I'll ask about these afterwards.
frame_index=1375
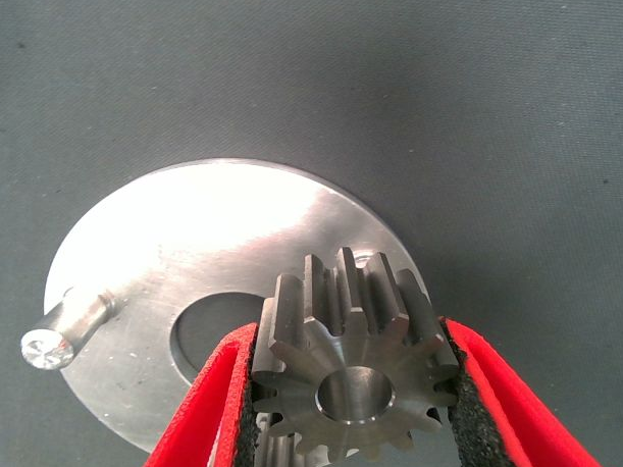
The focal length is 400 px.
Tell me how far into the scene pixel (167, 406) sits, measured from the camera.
Approximately 152 mm.
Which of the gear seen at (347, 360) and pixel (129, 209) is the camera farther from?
Pixel (129, 209) is further.
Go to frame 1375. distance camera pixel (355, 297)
It's roughly 76 mm from the lens.
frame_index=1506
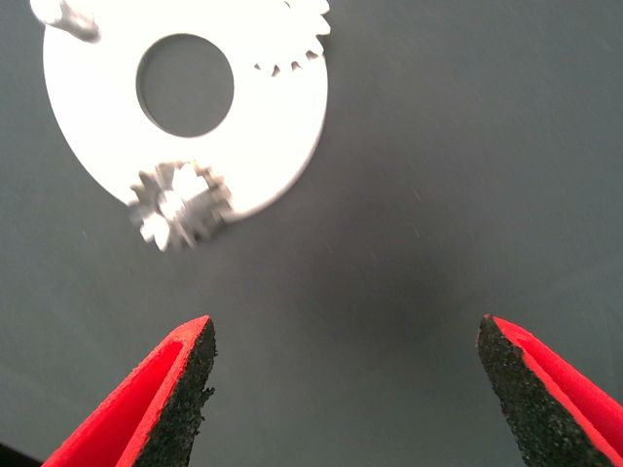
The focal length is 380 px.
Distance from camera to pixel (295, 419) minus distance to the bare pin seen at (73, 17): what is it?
Looks like 89 mm.
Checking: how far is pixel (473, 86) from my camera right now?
The camera is 186 mm from pixel (473, 86).
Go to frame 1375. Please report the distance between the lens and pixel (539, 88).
About 111 mm from the camera.
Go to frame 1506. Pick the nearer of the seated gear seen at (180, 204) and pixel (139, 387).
Pixel (139, 387), by the look of it.
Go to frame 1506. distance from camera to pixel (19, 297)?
Around 221 mm.
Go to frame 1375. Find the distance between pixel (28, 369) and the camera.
Approximately 152 mm.
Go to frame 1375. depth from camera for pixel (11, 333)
I'd estimate 146 mm.
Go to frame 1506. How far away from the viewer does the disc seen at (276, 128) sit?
It's about 188 mm away.
